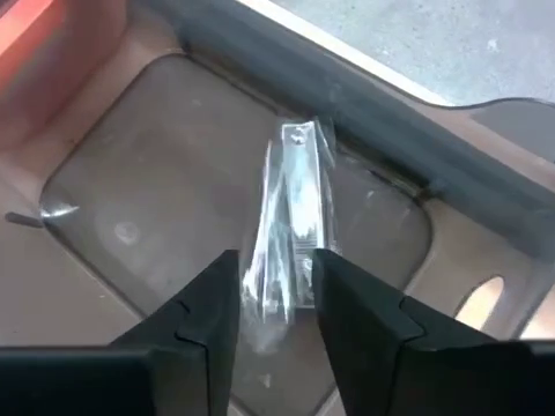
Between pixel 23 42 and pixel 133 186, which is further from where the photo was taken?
pixel 133 186

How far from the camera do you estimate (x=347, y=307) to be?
0.081 m

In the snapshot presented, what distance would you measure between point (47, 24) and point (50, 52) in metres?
0.013

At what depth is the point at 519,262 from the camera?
0.540ft

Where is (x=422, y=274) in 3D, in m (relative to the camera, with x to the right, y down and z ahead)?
(0.062, 0.029, 0.167)

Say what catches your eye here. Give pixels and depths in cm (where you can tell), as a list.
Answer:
- clear-wrapped packet (287, 225)
- grey bin (169, 220): 18.3 cm

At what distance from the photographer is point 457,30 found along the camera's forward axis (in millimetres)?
1134

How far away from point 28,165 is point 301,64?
0.155 m

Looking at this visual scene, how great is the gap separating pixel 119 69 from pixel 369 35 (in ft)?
3.619

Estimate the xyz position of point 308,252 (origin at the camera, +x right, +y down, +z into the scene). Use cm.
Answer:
(1.2, 1.8, 15.4)

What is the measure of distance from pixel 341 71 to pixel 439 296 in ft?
0.354

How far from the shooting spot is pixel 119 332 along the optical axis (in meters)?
0.171

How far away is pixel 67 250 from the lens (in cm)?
18.3

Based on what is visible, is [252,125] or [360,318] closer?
[360,318]

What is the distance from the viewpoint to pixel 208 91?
200 millimetres

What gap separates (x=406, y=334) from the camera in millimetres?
62

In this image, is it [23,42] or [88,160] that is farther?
[88,160]

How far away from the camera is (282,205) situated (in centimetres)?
15.9
